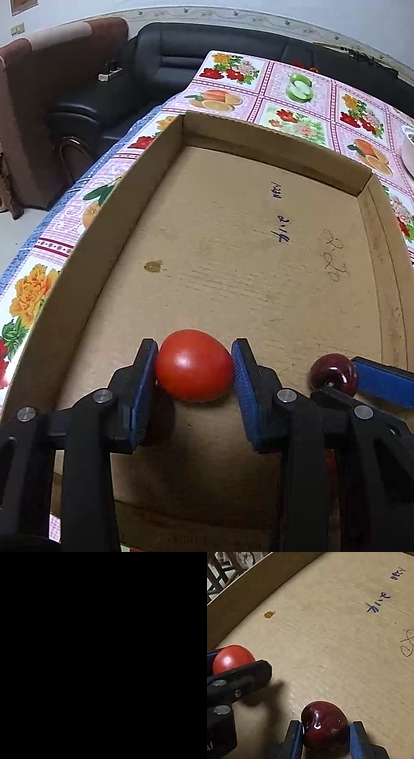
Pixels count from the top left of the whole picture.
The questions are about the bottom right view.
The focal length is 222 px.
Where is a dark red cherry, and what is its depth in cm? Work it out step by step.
Position in the image: (325, 724)
Edges: (324, 701), (324, 753)
Size in pixels = 753 - 701 = 52 px
True size ≈ 2.9 cm
Depth = focal length · true size / size in pixels = 222 · 2.9 / 52 = 12.4 cm
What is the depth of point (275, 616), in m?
0.199
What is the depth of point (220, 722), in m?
0.074
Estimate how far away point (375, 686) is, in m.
0.143
